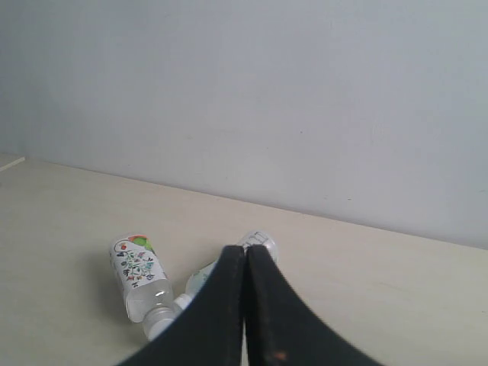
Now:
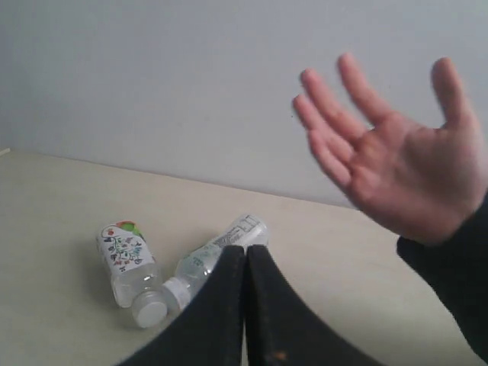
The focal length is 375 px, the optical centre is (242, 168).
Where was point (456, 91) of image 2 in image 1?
moved
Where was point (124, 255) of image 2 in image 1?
[137, 271]
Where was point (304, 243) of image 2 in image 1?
[313, 260]
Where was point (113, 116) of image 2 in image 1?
[125, 131]
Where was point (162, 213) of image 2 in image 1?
[173, 227]
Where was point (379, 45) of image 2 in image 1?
[387, 66]
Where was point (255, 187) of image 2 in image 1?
[263, 202]
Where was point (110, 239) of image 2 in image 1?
[123, 254]
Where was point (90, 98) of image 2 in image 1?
[103, 114]
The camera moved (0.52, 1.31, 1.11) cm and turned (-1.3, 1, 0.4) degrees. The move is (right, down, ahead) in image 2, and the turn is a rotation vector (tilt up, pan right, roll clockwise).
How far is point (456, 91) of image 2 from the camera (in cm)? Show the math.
Same point in image 1: it moved, so can't triangulate
Depth by eye ≈ 24.9 cm
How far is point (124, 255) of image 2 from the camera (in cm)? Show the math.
Same point in image 1: (137, 271)
Lens distortion: small
With the camera's turn undone = (137, 271) rotated by (1.3, -1, -0.4) degrees = (131, 263)
Parallax in y = 263 - 255 = 8 px, too small to triangulate
Depth by eye ≈ 50.6 cm
